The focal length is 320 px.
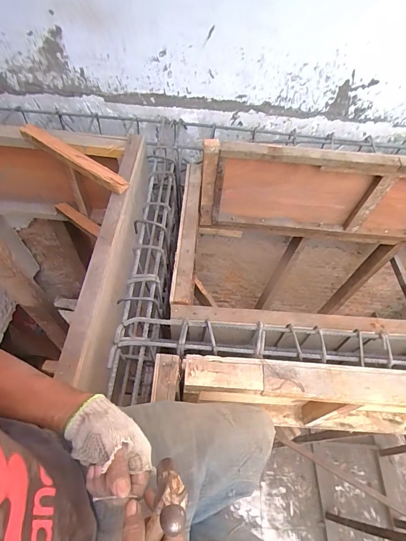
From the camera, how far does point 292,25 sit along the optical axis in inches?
37.52

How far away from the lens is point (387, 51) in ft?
3.331

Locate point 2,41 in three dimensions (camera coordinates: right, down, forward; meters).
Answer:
(-0.684, -0.780, 1.104)

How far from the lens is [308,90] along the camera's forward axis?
1.124 m

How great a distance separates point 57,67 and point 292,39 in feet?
2.704

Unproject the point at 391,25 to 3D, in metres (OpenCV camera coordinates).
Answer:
(0.568, -0.740, 0.978)

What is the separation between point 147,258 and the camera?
42.72 inches

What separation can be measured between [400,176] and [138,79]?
3.270 feet

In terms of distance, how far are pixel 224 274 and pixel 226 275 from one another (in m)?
0.020

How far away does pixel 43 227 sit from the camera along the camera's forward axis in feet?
6.300

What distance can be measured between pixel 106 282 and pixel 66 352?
0.193 meters

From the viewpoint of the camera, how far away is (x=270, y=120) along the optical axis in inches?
48.59

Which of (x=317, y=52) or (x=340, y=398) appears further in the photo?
(x=317, y=52)

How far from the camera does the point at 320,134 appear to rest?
123.5 cm

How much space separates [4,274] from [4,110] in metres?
0.821

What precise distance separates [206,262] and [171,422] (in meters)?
1.644

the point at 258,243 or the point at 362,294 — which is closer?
the point at 258,243

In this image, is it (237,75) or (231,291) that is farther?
(231,291)

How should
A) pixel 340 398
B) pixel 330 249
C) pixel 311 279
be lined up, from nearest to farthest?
pixel 340 398 < pixel 330 249 < pixel 311 279

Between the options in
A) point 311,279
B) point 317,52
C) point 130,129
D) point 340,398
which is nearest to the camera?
point 340,398

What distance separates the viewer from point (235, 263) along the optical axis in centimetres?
213.0

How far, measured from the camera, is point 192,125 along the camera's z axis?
1.256m

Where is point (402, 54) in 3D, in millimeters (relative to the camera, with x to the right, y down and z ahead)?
(628, -679, 1016)
